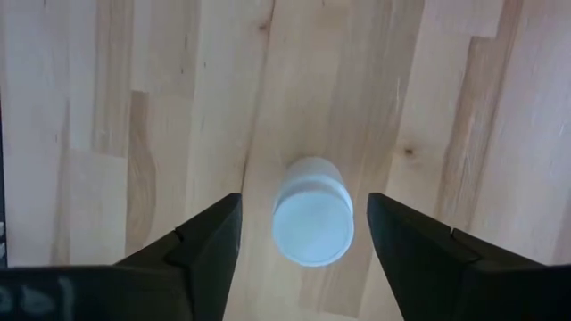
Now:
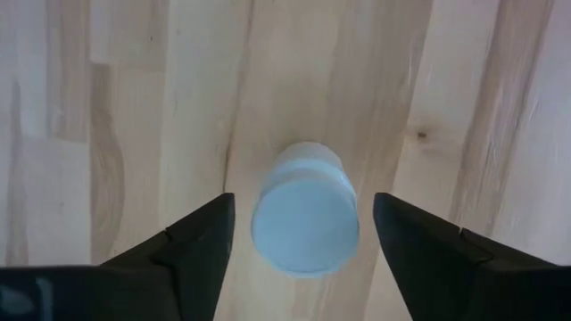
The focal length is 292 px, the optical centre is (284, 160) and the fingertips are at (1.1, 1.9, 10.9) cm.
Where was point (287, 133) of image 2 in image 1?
[295, 149]
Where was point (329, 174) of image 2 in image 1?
[331, 186]
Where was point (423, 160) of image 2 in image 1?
[410, 171]
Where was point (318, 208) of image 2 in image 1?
[323, 212]
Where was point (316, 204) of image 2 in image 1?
[321, 209]
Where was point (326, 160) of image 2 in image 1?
[328, 174]
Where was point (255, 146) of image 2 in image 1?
[269, 160]
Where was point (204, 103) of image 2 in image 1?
[226, 124]
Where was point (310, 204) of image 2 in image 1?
[316, 209]
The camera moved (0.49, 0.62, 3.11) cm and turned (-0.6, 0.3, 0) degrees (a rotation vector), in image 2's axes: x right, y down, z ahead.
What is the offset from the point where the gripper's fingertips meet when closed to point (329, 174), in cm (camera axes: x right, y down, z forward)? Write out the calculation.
Same point in image 1: (331, 186)
Lens distortion: small
Corrected for the turn = (331, 186) rotated by (0.6, -0.3, 0) degrees = (329, 183)
Parallax in y = 183 - 174 = 9 px, too small to triangulate
Estimated depth ≈ 11.5 cm
Right of the camera = (x - centre x) · depth / focal length = (329 - 284) · 11.5 / 292 = 1.8 cm
Down from the camera = (y - centre y) · depth / focal length = (174 - 160) · 11.5 / 292 = 0.6 cm
Offset = (right, down, depth) - fingertips = (1.8, 0.6, 11.5) - (1.1, 1.9, 10.9) = (0.7, -1.3, 0.6) cm
Between the fingers? maybe
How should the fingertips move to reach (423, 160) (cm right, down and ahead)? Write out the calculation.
Same point in image 1: (410, 171)
Lens distortion: small
Corrected for the turn = (410, 171) rotated by (0.6, -0.3, 0) degrees = (408, 168)
Parallax in x = 408 - 423 = -15 px
Pixels from centre = 408 - 284 = 124 px
Depth = (focal length · move right - pixels from centre · move ahead) / parallax = (292 · 0.49 - 124 · 3.11) / (-15) = (143.08 - 385.64) / (-15) = -242.56 / (-15) = 16.2 cm
Right of the camera = (x - centre x) · depth / focal length = (423 - 284) · 16.2 / 292 = 7.7 cm
Down from the camera = (y - centre y) · depth / focal length = (160 - 160) · 16.2 / 292 = 0.0 cm
Offset = (right, down, depth) - fingertips = (7.7, 0.0, 16.2) - (1.1, 1.9, 10.9) = (6.6, -1.9, 5.3) cm
Between the fingers? no
